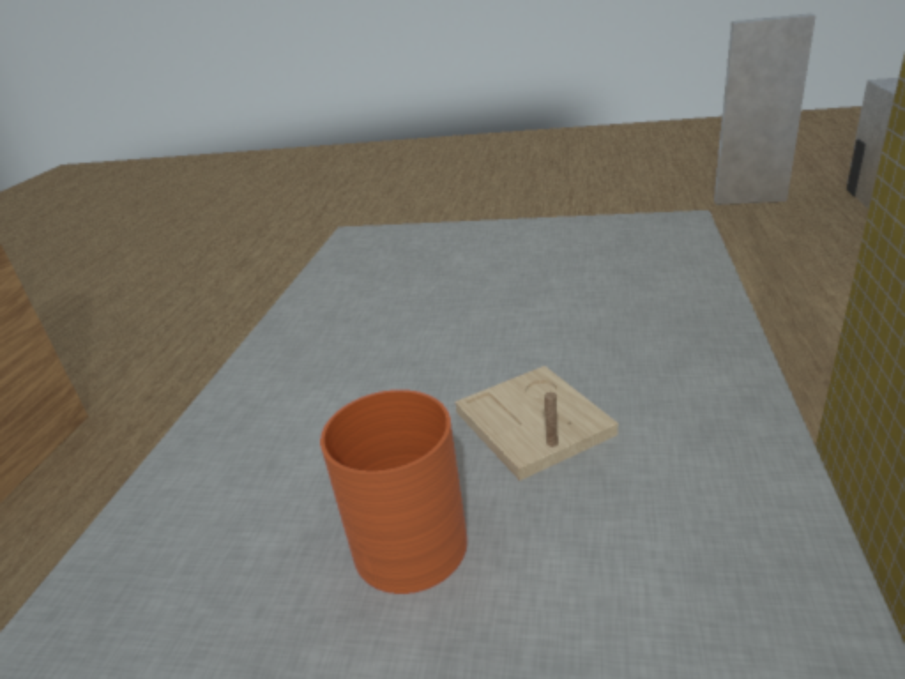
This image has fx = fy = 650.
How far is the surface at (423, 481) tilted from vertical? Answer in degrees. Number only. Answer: 0
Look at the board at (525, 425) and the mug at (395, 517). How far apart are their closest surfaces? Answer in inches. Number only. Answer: 2.7
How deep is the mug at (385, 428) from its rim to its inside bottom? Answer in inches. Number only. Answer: 4.7
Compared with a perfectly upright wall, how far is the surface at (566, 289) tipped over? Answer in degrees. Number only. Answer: 90
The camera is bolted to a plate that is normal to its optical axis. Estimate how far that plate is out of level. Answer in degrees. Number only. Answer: 59
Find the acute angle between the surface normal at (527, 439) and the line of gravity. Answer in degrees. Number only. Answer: 0
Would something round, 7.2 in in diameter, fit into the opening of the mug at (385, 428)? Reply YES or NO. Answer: NO
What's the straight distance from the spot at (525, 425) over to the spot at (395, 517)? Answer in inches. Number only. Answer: 8.5
